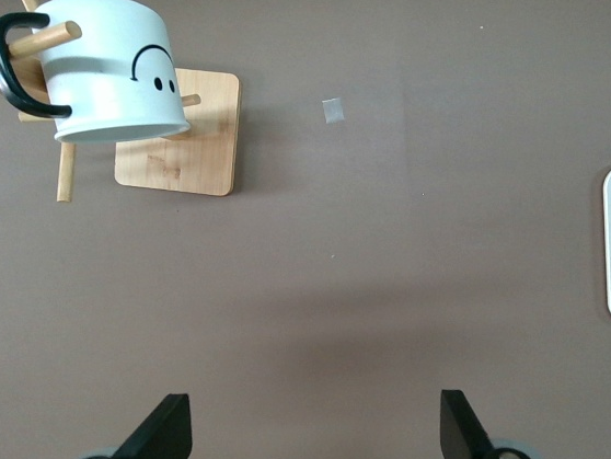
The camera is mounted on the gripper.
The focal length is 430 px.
Question: Camera view: the cup left or right of the gripper? Reply in plain English.
Answer: In the photo, the cup is found to the left of the gripper.

Question: Please estimate how far the cup lies ahead of the gripper tips along its pointing axis. Reply in plain English.
Answer: The approach-axis offset between the TCP and the cup is 0.137 m.

